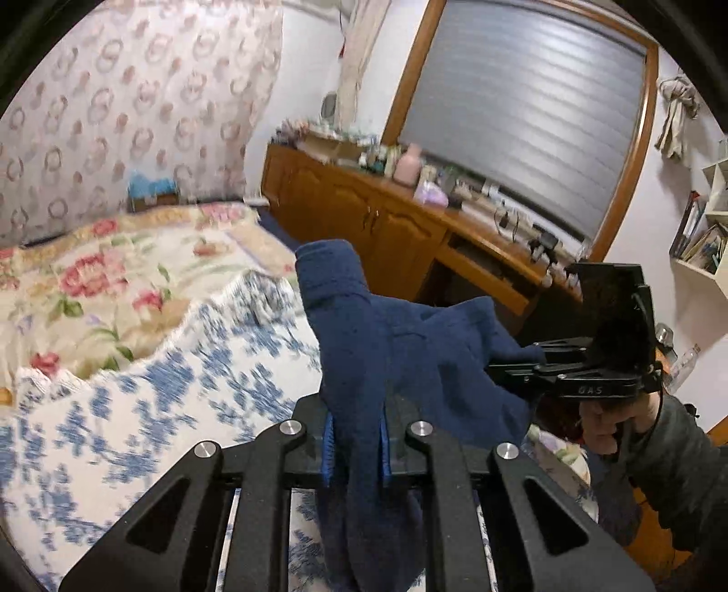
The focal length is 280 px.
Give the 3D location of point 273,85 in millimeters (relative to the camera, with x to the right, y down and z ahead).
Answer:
(-554, -1474, 1383)

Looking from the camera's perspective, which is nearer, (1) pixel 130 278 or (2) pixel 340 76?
(1) pixel 130 278

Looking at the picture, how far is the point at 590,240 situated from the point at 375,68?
5.528ft

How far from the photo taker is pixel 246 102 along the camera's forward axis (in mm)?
1348

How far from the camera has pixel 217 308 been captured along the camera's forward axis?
1.865ft

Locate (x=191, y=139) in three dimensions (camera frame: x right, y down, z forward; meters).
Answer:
(-1.014, -1.034, 1.283)

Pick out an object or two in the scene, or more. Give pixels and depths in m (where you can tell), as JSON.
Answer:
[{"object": "shuttered window", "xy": [523, 109]}, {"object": "wooden dresser", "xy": [387, 219], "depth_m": 1.272}, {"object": "small dark blue fleece garment", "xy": [387, 337]}, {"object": "blue-and-white quilt", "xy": [137, 410], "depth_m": 0.171}]

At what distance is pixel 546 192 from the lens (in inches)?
43.30

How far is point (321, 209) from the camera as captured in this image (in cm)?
153.8

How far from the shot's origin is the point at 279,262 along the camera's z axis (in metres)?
0.910

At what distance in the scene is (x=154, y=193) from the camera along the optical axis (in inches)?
47.25

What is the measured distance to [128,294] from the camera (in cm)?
57.3

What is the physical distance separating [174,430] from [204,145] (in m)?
1.821

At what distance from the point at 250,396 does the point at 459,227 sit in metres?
1.068

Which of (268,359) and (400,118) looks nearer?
(268,359)

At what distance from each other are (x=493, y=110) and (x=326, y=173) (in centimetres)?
102.2

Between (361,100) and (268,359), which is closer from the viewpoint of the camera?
(268,359)

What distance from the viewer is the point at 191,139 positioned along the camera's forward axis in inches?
50.42
